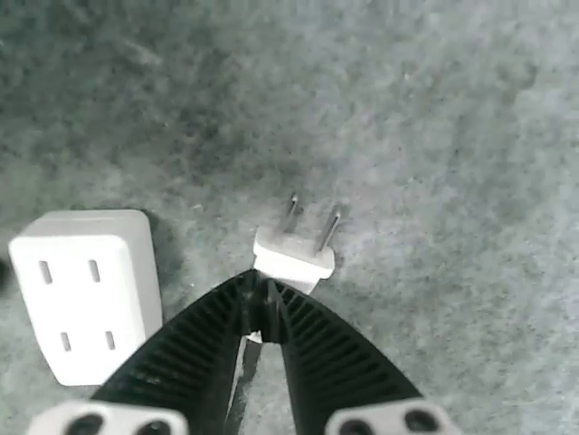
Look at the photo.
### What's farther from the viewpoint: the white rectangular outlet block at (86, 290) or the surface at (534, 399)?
Looks like the surface at (534, 399).

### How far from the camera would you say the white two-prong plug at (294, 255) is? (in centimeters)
Looks like 12.2 centimeters.

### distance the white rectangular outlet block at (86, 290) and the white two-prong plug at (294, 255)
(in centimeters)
That's roughly 5.7 centimeters.

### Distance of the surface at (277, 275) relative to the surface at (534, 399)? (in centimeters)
Straight line: 12.4 centimeters.

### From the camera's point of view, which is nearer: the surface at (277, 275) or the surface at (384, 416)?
the surface at (384, 416)

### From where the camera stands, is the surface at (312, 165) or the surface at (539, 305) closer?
Should be the surface at (312, 165).

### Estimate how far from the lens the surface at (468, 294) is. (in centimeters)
Estimated at 14.2 centimeters.

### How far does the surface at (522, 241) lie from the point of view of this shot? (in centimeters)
About 13.5 centimeters from the camera.

